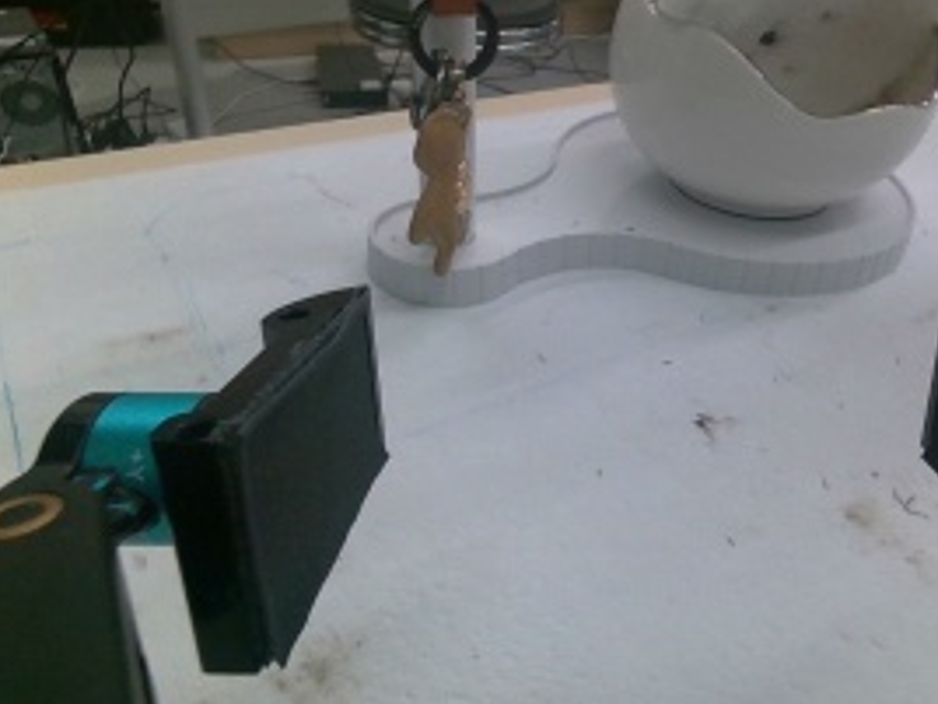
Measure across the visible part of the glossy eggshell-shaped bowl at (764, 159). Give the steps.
Physical size ≈ 12.4 cm
Opposite edges: (612, 40), (912, 146)
Size in pixels = √((912 - 612)² + (146 - 40)²) = 318 px
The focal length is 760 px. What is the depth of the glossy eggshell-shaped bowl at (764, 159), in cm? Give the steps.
Distance = focal length × physical size / size in pixels = 760 × 12.4 / 318 = 29.6 cm
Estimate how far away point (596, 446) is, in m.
0.217
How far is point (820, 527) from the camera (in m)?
0.200
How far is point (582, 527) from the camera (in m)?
0.192
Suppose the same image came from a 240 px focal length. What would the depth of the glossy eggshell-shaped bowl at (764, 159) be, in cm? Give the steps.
Distance = focal length × physical size / size in pixels = 240 × 12.4 / 318 = 9.4 cm
